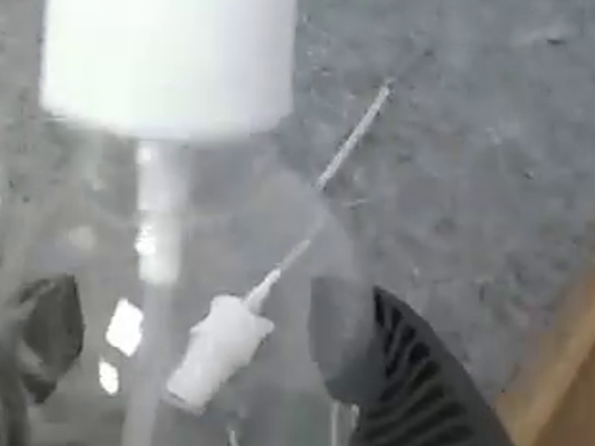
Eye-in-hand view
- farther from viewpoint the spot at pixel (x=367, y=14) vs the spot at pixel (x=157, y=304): the spot at pixel (x=367, y=14)
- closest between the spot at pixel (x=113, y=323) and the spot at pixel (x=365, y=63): the spot at pixel (x=113, y=323)
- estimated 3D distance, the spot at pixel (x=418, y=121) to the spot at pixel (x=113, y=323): 305 millimeters
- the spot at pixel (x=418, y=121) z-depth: 389 millimeters
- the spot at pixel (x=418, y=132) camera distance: 386 millimeters
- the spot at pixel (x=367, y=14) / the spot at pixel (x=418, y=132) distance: 68 millimeters
